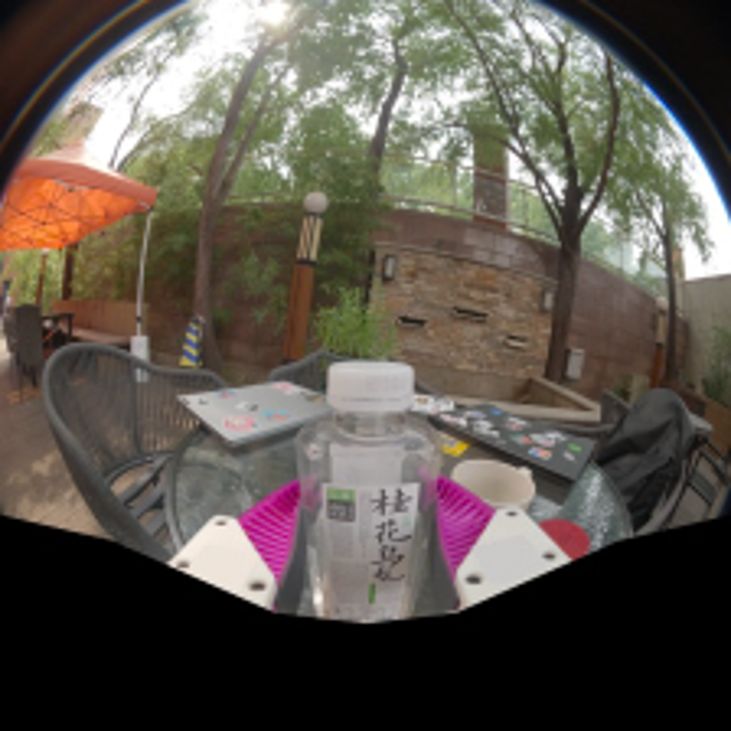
Point (354, 164) sits 9 ft from the camera.
The brick wall seen at (491, 301) sits 11 ft from the camera.
Point (562, 298) sits 10 ft from the camera.
The white cup seen at (494, 481) sits 1 ft from the camera.
Point (513, 386) sits 11 ft from the camera.
Point (324, 148) sits 9 ft from the camera.
The brick wall seen at (491, 301) and the white cup seen at (494, 481) sit about 11 ft from each other.
